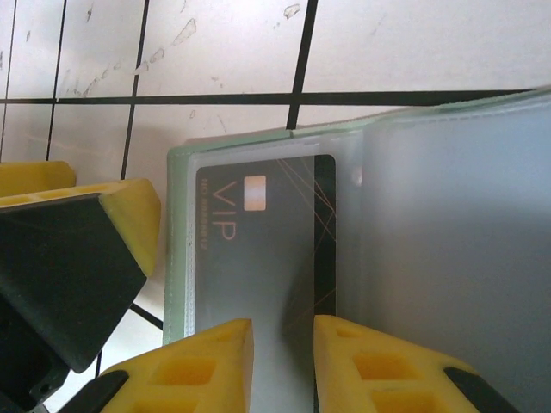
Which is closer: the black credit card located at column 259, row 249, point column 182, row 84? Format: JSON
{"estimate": "black credit card located at column 259, row 249"}
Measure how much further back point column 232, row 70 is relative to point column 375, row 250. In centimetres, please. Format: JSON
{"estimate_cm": 3.6}
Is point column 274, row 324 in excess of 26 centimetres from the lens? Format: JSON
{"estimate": false}
